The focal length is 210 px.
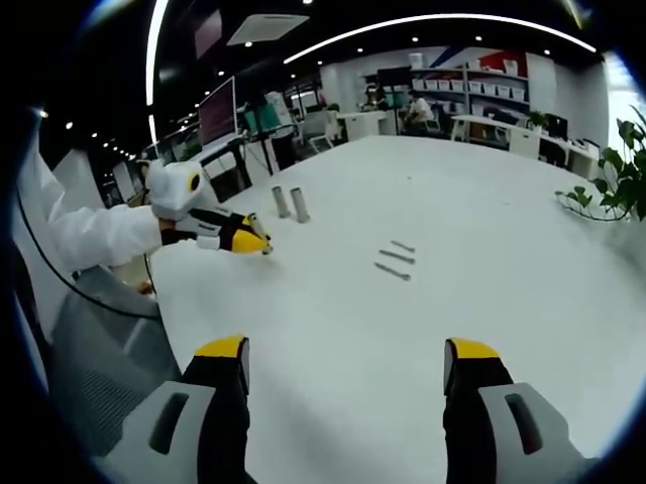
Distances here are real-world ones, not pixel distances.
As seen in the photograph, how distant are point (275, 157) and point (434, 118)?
3242 millimetres

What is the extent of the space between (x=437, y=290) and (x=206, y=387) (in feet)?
0.777

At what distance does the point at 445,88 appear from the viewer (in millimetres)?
3322

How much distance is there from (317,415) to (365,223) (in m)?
0.296

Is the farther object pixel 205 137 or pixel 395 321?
pixel 205 137

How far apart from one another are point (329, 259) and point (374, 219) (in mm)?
121

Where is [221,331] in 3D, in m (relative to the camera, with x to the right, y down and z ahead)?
(-0.146, 0.106, 0.227)

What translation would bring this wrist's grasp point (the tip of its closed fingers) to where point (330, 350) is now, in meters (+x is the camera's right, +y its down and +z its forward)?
(-0.011, 0.039, 0.067)

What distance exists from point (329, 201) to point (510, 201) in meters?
0.408

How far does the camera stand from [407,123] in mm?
3484

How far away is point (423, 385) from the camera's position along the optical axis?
14.6 cm

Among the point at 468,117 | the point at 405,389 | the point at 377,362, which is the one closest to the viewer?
the point at 405,389

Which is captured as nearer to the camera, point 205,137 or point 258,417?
point 258,417

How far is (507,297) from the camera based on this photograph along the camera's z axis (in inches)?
7.41

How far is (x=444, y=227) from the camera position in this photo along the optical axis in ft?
1.034

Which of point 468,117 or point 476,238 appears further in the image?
point 468,117

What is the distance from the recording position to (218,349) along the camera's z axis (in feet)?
0.214

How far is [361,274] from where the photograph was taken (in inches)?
10.57

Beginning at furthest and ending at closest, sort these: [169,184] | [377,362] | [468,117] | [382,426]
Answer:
[468,117] → [169,184] → [377,362] → [382,426]

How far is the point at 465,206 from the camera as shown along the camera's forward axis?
14.06 inches

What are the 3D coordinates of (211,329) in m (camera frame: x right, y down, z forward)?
(-0.164, 0.107, 0.230)

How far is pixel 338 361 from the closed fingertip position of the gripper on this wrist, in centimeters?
7.2

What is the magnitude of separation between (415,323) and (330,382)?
0.102 m

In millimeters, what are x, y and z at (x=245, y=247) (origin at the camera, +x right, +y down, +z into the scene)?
(-119, 0, 260)

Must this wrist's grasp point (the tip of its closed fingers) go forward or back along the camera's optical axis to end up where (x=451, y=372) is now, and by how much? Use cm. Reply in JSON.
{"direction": "back", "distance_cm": 6.8}

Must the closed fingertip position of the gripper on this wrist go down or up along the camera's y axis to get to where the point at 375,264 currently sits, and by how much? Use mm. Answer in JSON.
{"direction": "up", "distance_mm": 39}

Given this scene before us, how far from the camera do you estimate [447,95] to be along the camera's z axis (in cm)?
339.5
